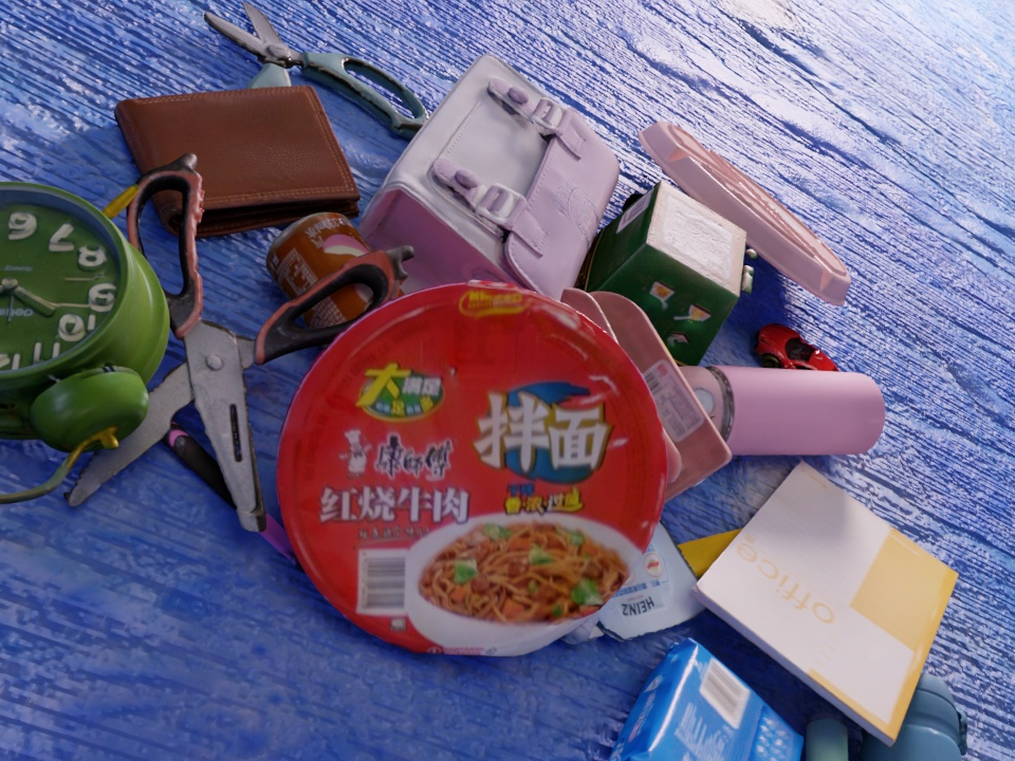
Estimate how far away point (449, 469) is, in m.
0.477
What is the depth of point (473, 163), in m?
0.633
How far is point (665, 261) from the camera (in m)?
0.659
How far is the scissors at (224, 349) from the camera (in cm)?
50.7
